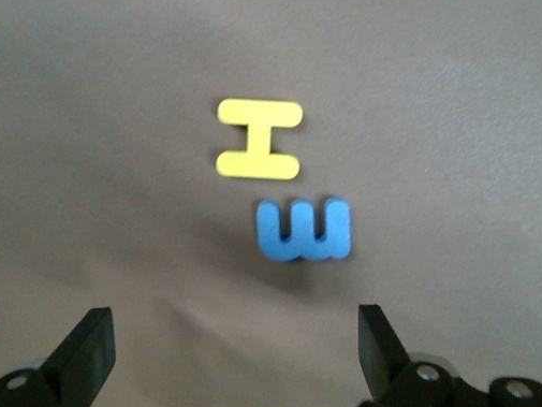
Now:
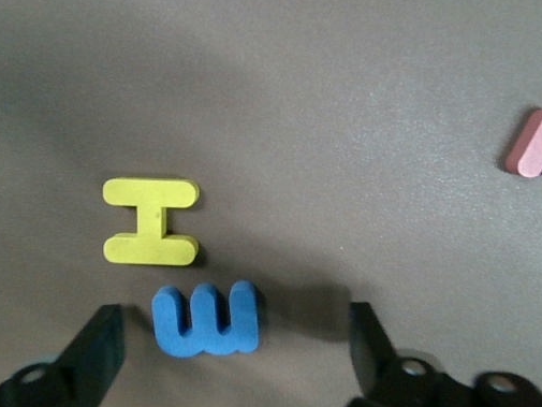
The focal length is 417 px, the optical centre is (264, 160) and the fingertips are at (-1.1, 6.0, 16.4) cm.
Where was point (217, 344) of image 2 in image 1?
[312, 250]
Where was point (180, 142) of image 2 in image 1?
[284, 70]
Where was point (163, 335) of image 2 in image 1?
[265, 242]
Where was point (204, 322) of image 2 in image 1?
[302, 232]
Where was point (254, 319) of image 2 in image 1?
[347, 230]
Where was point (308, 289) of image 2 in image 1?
[395, 205]
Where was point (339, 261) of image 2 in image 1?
[424, 181]
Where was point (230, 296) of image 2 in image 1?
[327, 209]
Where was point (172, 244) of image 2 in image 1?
[277, 160]
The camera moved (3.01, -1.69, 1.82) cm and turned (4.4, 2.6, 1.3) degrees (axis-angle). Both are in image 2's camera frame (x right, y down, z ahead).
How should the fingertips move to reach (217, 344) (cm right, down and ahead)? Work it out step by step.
Match in image 1: (312, 250)
Lens distortion: small
With the camera's turn undone = (312, 250) rotated by (-4.4, -2.6, -1.3) degrees = (296, 283)
Parallax in x = 296 - 217 = 79 px
Pixels from centre = 296 - 264 = 32 px
Depth = (focal length · move right - pixels from centre · move ahead) / parallax = (417 · 3.01 - 32 · 1.82) / 79 = (1255.17 - 58.24) / 79 = 1196.93 / 79 = 15.2 cm
Right of the camera = (x - centre x) · depth / focal length = (217 - 264) · 15.2 / 417 = -1.7 cm
Down from the camera = (y - centre y) · depth / focal length = (344 - 160) · 15.2 / 417 = 6.7 cm
Offset = (right, down, depth) - fingertips = (-1.7, 6.7, 15.2) - (-1.1, 6.0, 16.4) = (-0.6, 0.7, -1.2) cm
Between the fingers? yes
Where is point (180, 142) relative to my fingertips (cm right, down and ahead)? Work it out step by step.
Match in image 1: (284, 70)
Lens distortion: small
With the camera's turn undone = (284, 70) rotated by (-4.4, -2.6, -1.3) degrees = (263, 103)
Parallax in x = 263 - 180 = 83 px
Pixels from centre = 263 - 264 = -1 px
Depth = (focal length · move right - pixels from centre · move ahead) / parallax = (417 · 3.01 - (-1) · 1.82) / 83 = (1255.17 - (-1.82)) / 83 = 1256.99 / 83 = 15.1 cm
Right of the camera = (x - centre x) · depth / focal length = (180 - 264) · 15.1 / 417 = -3.0 cm
Down from the camera = (y - centre y) · depth / focal length = (142 - 160) · 15.1 / 417 = -0.7 cm
Offset = (right, down, depth) - fingertips = (-3.0, -0.7, 15.1) - (-1.1, 6.0, 16.4) = (-1.9, -6.7, -1.3) cm
Between the fingers? no
